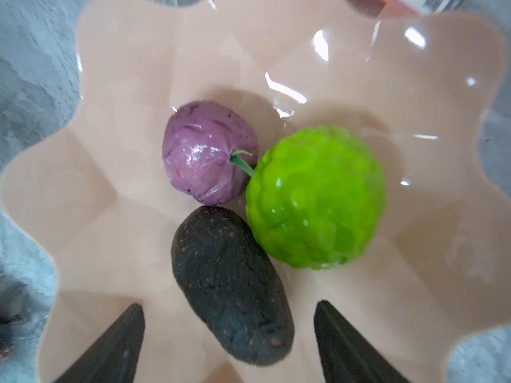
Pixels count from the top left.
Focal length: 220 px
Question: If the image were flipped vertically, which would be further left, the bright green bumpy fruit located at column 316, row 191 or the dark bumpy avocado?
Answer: the dark bumpy avocado

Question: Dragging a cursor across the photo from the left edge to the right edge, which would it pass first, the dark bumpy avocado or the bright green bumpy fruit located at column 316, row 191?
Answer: the dark bumpy avocado

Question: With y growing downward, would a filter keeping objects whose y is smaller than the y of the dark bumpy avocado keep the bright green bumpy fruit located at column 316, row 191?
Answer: yes

